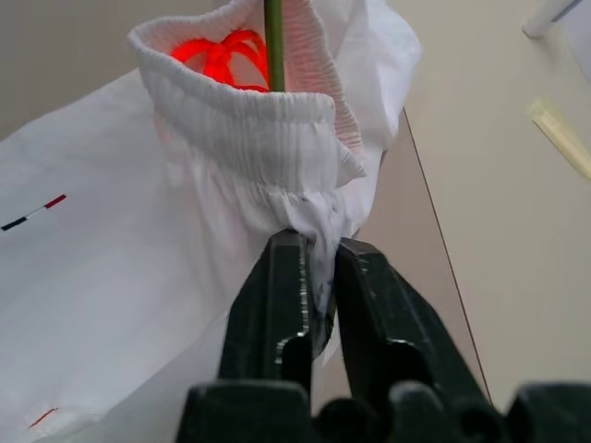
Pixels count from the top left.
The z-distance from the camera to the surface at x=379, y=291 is 6.8cm.
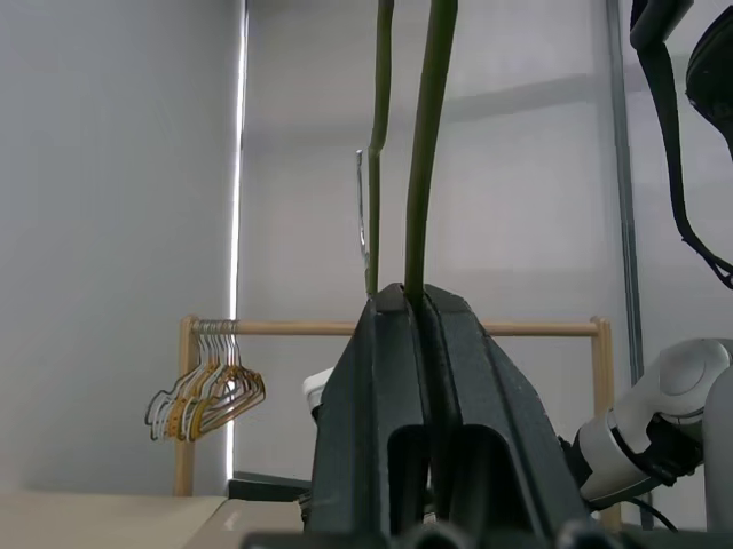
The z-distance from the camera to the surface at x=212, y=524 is 70.8cm.
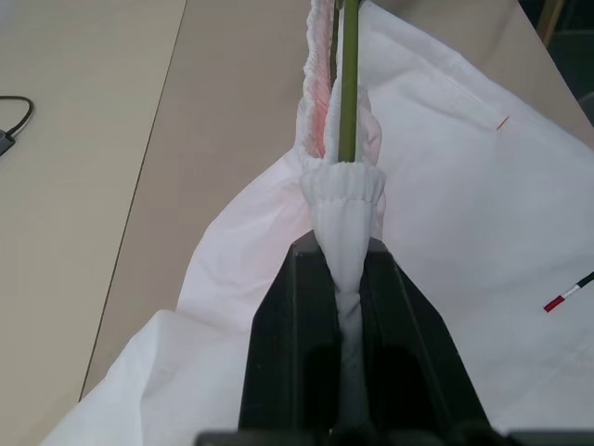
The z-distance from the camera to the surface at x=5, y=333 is 28.6cm.
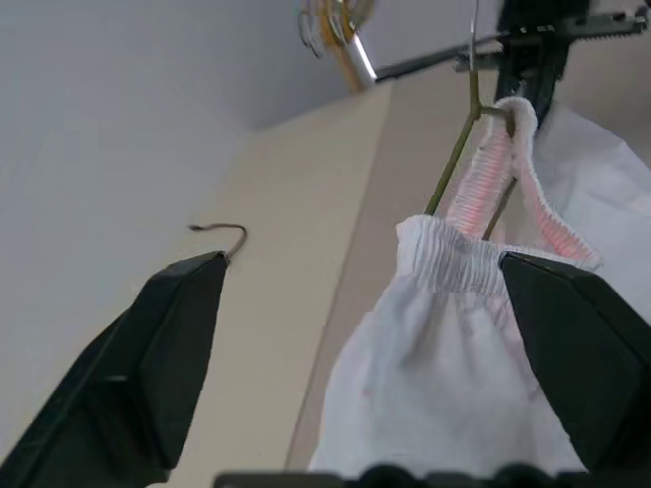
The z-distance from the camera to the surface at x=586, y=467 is 7.1cm.
